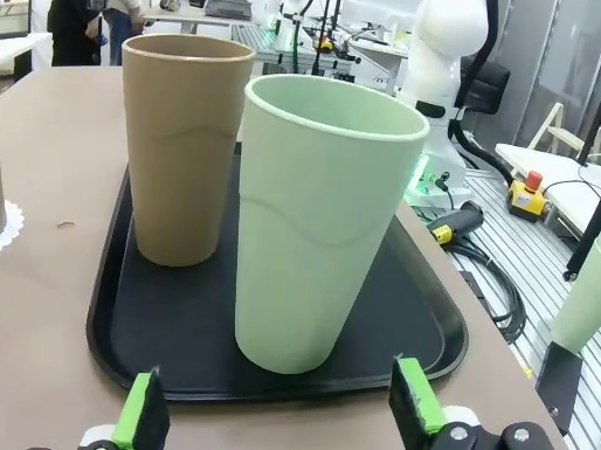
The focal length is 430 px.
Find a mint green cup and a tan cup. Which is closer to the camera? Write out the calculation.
Mint green cup: pixel (332, 147), depth ≈ 15.5 cm
Tan cup: pixel (185, 81), depth ≈ 22.0 cm
Comparison: 15.5 < 22.0
Answer: mint green cup
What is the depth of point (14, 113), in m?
0.522
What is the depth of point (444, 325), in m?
0.302
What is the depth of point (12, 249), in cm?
29.4
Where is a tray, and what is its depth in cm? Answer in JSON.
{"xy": [153, 315], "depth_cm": 27.1}
